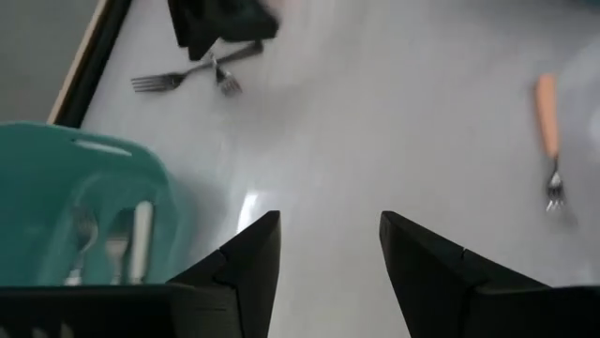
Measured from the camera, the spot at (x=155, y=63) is 41.3 cm away.
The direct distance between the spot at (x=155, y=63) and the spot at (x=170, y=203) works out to 19.5 cm.
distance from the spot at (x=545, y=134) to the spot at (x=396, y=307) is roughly 30.0 cm
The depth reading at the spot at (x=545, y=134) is 39.8 cm.
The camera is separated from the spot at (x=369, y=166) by 40.3 cm.
